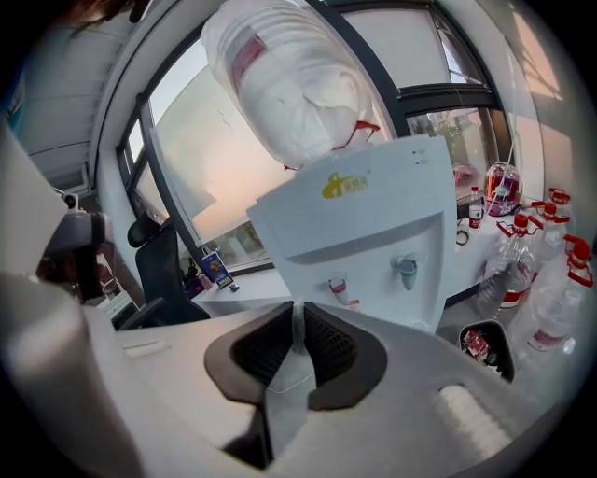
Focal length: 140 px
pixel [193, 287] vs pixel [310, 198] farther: pixel [193, 287]
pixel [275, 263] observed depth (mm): 233
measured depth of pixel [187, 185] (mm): 936
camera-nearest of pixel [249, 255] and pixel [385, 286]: pixel [385, 286]
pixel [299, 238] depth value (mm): 198
